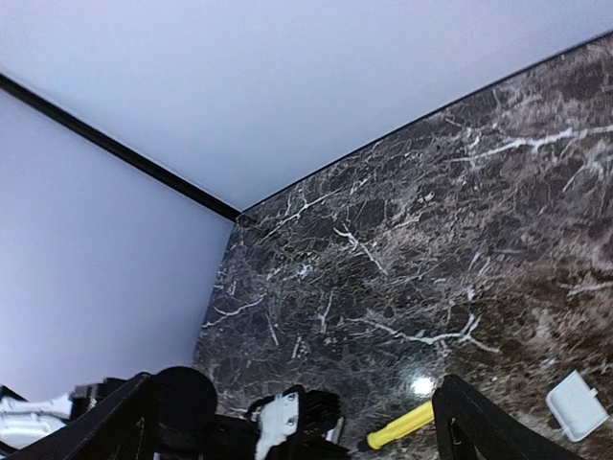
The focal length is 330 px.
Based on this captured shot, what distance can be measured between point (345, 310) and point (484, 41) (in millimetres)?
467

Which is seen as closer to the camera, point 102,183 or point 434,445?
point 434,445

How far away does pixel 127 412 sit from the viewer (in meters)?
0.072

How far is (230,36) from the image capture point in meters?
0.498

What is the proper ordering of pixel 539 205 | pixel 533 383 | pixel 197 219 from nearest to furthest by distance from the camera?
pixel 533 383, pixel 539 205, pixel 197 219

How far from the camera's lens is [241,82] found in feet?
1.931

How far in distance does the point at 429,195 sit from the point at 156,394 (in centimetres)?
43.3

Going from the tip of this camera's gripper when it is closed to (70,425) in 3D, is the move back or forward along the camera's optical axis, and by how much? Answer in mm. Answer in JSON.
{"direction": "back", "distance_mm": 37}

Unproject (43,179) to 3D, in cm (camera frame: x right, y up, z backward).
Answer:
(-68.1, 13.7, -69.2)

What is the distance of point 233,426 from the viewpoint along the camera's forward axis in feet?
0.906

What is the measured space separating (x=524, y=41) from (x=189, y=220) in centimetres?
93.3

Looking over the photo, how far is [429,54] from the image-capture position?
0.443 meters

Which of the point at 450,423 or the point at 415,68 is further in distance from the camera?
the point at 415,68

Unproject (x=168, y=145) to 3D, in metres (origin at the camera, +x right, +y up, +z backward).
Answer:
(-0.343, 0.227, -0.806)

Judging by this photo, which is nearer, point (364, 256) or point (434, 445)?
point (434, 445)

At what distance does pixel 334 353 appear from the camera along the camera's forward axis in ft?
1.460

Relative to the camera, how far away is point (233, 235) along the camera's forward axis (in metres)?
0.950

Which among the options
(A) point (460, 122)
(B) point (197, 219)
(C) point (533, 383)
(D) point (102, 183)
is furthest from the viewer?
(B) point (197, 219)

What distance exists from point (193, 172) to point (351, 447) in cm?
79.3

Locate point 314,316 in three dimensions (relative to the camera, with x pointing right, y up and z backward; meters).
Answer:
(0.028, -0.138, -0.517)

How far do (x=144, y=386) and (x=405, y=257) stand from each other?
15.54 inches

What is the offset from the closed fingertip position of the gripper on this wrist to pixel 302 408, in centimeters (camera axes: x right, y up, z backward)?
(0.3, -9.1, -14.5)

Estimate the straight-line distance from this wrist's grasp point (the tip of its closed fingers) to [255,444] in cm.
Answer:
23.3

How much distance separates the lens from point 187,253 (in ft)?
3.035

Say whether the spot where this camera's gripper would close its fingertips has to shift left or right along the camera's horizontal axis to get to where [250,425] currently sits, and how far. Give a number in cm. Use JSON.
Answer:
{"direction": "left", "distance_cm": 4.7}

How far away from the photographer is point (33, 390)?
0.548m
